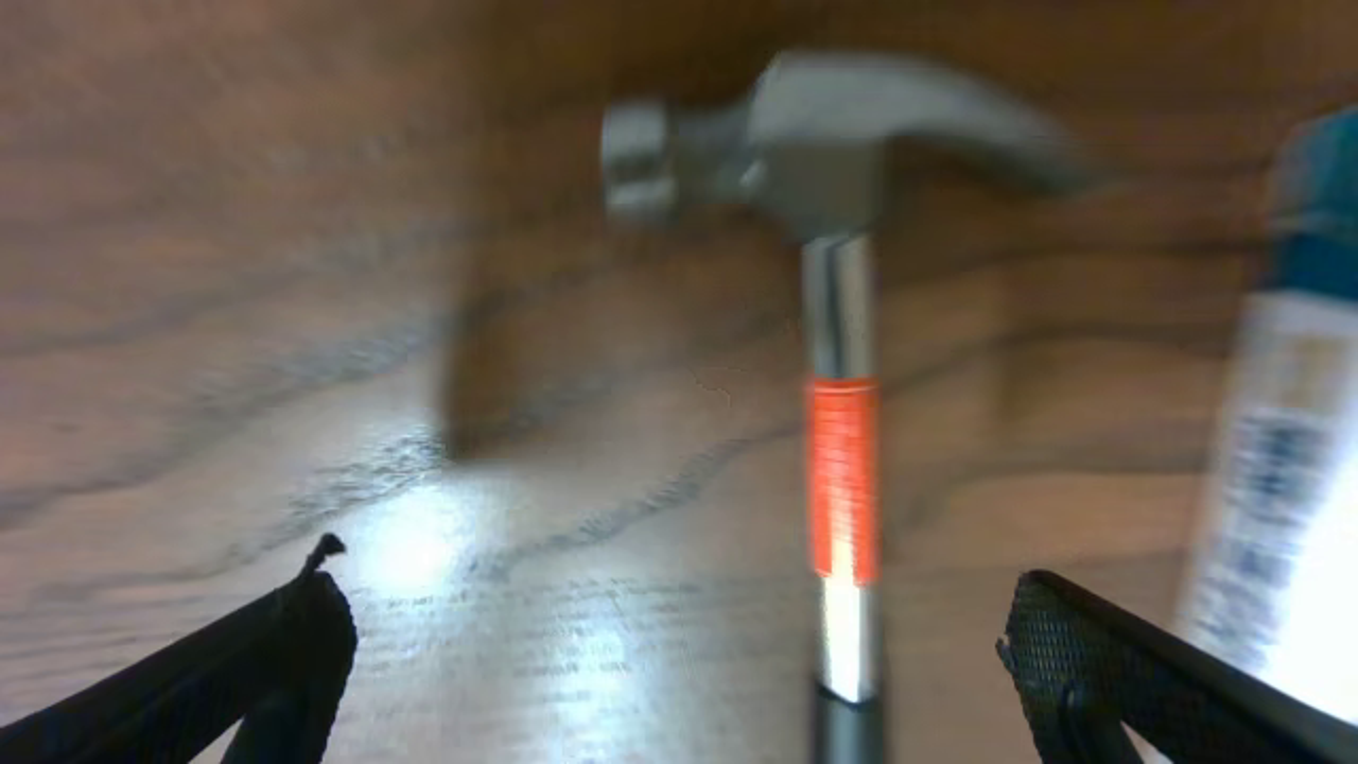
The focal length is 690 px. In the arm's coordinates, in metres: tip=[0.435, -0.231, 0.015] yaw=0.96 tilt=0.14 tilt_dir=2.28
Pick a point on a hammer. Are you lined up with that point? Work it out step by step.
Hammer: pixel (779, 151)
Spot straight below the gripper: (667, 529)
Error right in the image ≈ 0.014 m
Error up in the image ≈ 0.064 m
Image right, in the arm's axes = (cos(yaw), sin(yaw)) = (cos(0.96), sin(0.96)) = (0.574, 0.819)
Image up, in the arm's axes = (-sin(yaw), cos(yaw)) = (-0.819, 0.574)
Move = error right × image right + error up × image up = 0.014 × (0.574, 0.819) + 0.064 × (-0.819, 0.574) = (-0.044, 0.048) m
Target = tip + move = (0.435, -0.231) + (-0.044, 0.048) = (0.391, -0.183) m
Distance to move = √((-0.044)² + 0.048²) = 0.065 m
Lined up (within 0.02 m)? 0.065 ≥ 0.02, so no
